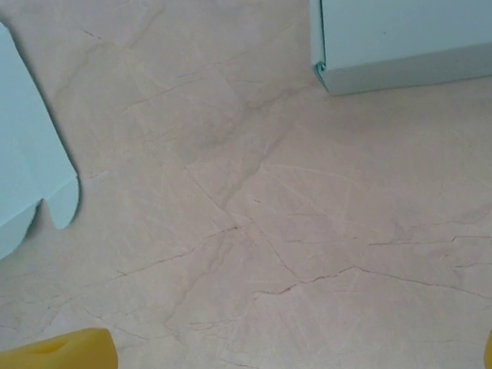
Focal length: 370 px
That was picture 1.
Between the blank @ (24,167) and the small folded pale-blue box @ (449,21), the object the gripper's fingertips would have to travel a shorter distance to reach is the small folded pale-blue box.
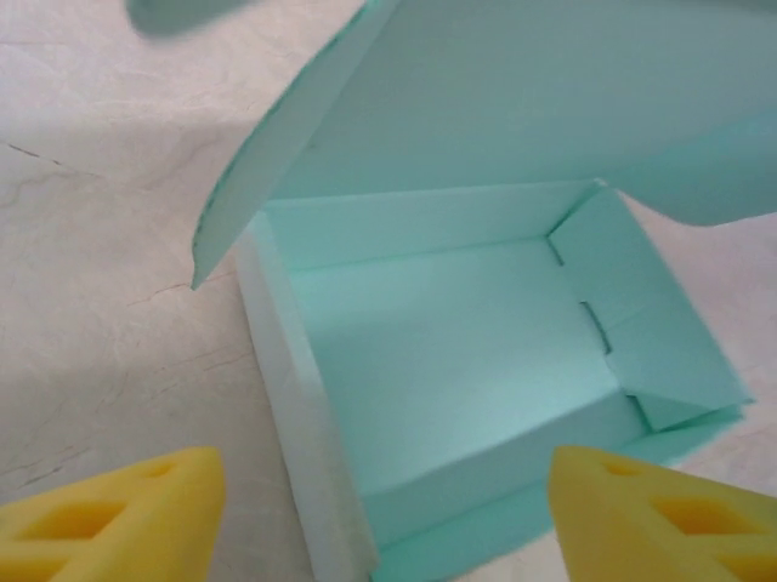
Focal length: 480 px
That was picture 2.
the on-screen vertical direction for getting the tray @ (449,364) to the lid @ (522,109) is up
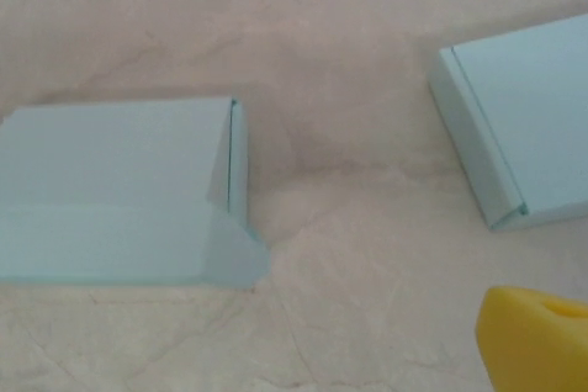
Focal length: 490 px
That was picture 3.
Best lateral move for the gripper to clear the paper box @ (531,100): left.
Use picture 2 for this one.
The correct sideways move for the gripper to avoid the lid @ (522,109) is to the left.
